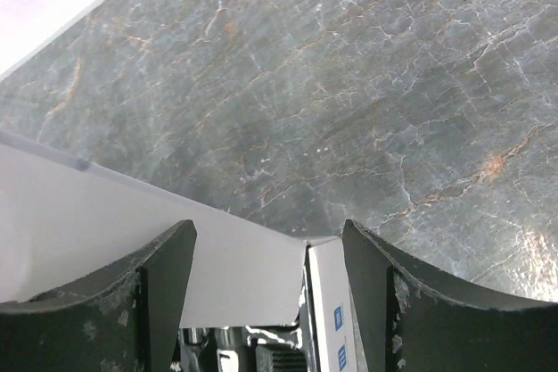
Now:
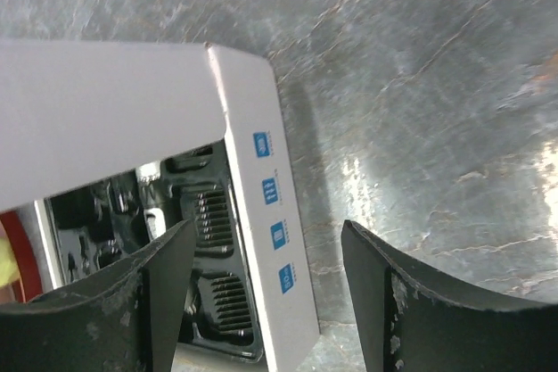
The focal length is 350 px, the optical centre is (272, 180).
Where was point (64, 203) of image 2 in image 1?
hidden
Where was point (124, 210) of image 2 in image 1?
[195, 341]
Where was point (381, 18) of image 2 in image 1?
[442, 232]
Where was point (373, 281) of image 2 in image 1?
on the gripper
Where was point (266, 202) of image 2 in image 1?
[340, 368]
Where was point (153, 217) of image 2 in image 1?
[227, 358]
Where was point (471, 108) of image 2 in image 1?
hidden
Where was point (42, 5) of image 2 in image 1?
[123, 129]
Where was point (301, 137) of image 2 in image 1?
hidden
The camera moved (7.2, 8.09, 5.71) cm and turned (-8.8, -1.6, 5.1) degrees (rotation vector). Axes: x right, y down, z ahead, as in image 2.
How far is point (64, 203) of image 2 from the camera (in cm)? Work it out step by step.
Match in image 1: hidden, so can't triangulate
Depth by eye ≈ 33.5 cm
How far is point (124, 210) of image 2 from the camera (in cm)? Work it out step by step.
Match in image 1: (195, 341)
Lens distortion: small
Without the rotation = (195, 341) rotated by (8.8, 1.6, -5.1) degrees = (221, 284)
Disparity in x = 221 - 124 = 97 px
Pixels from centre = 221 - 272 = -51 px
Depth = (focal length · move right - pixels from centre · move ahead) / disparity = (350 · 7.2 - (-51) · 5.71) / 97 = (2520 - (-291.21)) / 97 = 2811.21 / 97 = 29.0 cm
